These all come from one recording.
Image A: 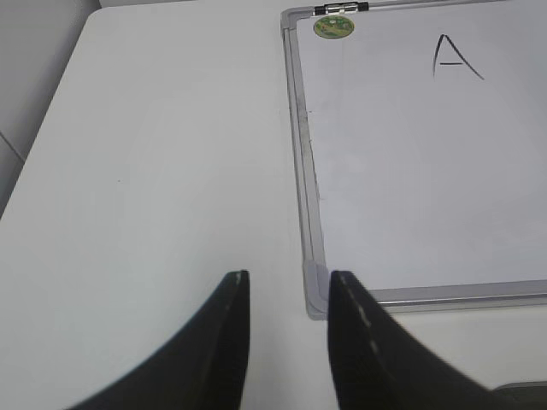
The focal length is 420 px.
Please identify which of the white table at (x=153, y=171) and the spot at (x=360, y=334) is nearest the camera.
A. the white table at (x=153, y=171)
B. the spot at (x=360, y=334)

B

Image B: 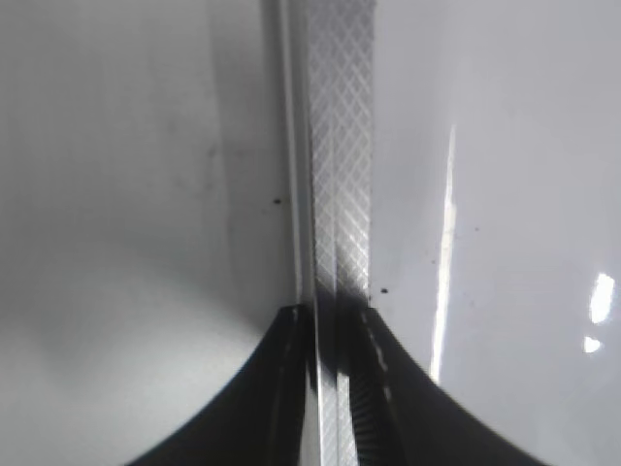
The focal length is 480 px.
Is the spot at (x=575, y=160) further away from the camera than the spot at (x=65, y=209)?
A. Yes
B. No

A

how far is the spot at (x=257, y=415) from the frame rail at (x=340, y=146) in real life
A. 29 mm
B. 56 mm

B

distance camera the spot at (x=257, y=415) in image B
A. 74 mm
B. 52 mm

A

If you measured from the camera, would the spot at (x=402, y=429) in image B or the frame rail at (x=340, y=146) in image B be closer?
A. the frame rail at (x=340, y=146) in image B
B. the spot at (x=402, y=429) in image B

B

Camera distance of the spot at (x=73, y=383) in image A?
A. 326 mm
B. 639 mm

A

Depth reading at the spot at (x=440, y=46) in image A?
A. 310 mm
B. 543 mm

B

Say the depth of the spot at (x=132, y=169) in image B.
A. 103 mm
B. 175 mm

A

